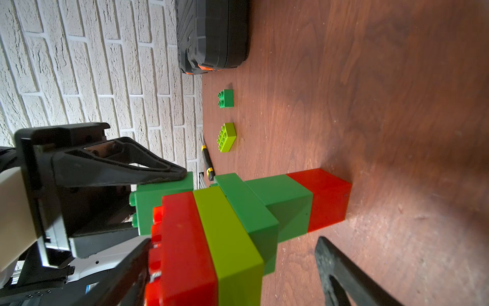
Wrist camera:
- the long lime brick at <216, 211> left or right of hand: left
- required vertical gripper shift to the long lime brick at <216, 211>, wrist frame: up by 1.6 cm
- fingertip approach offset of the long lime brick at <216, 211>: 0.9 cm
